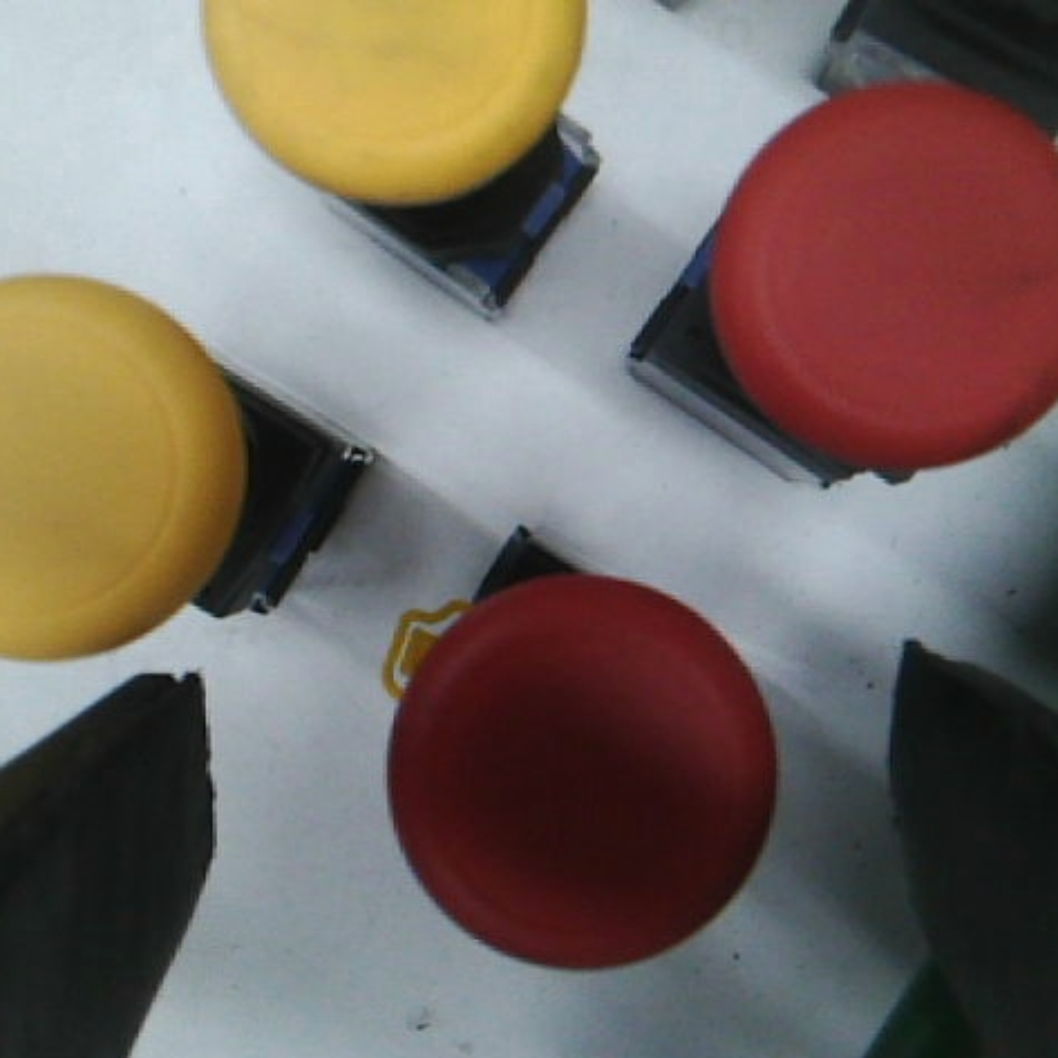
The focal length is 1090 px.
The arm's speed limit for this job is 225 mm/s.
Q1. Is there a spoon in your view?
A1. No, there is no spoon in view.

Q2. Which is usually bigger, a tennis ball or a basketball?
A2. A basketball is much bigger than a tennis ball.

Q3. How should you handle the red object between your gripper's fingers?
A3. Approach it slowly and straight on, and touch its round top gently so you don't push it down by accident.

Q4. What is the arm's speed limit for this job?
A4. 225 mm/s.

Q5. Set the gripper width for the red button at (580,770): how wide is it? Use cm. Answer in JSON.
A5. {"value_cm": 3.8}

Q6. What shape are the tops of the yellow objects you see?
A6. Their tops are round, like smooth discs.

